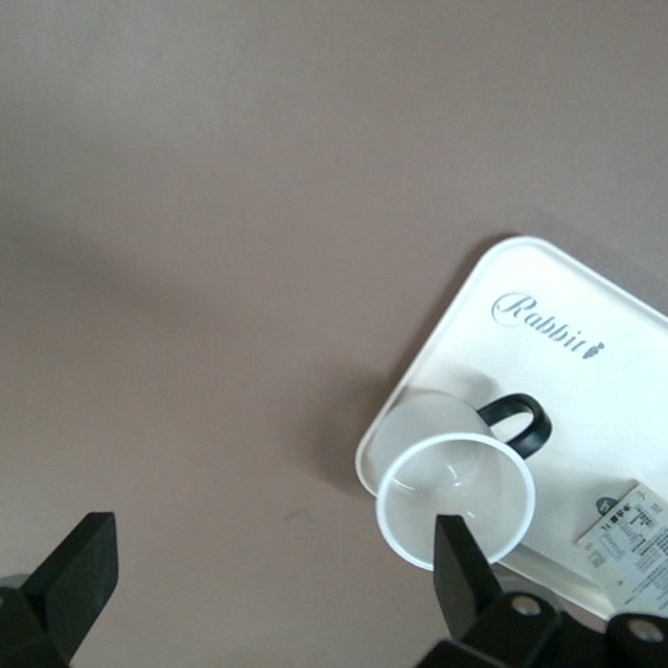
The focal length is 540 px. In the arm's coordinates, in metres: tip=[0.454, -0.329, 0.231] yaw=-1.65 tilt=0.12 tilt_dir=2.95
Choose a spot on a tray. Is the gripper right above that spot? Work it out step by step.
Tray: pixel (646, 404)
Where the gripper would land: (299, 356)
Offset right in the image ~ 0.259 m
Offset up in the image ~ -0.040 m
Image right, in the arm's axes = (cos(yaw), sin(yaw)) = (cos(-1.65), sin(-1.65)) = (-0.079, -0.997)
Image up, in the arm's axes = (-sin(yaw), cos(yaw)) = (0.997, -0.079)
Move = offset right * image right + offset up * image up = 0.259 * (-0.079, -0.997) + (-0.040) * (0.997, -0.079) = (-0.060, -0.255) m
New position = tip + move = (0.454, -0.329) + (-0.060, -0.255) = (0.394, -0.584) m
Length of the move = sqrt((-0.060)**2 + (-0.255)**2) = 0.262 m
Lined up (within 0.02 m)? 0.262 >= 0.02, so no
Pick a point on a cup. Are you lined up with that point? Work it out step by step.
Cup: pixel (439, 462)
Where the gripper would land: (299, 356)
Offset right in the image ~ 0.104 m
Offset up in the image ~ -0.083 m
Image right, in the arm's axes = (cos(yaw), sin(yaw)) = (cos(-1.65), sin(-1.65)) = (-0.079, -0.997)
Image up, in the arm's axes = (-sin(yaw), cos(yaw)) = (0.997, -0.079)
Move = offset right * image right + offset up * image up = 0.104 * (-0.079, -0.997) + (-0.083) * (0.997, -0.079) = (-0.091, -0.097) m
New position = tip + move = (0.454, -0.329) + (-0.091, -0.097) = (0.363, -0.426) m
Length of the move = sqrt((-0.091)**2 + (-0.097)**2) = 0.133 m
Lined up (within 0.02 m)? 0.133 >= 0.02, so no
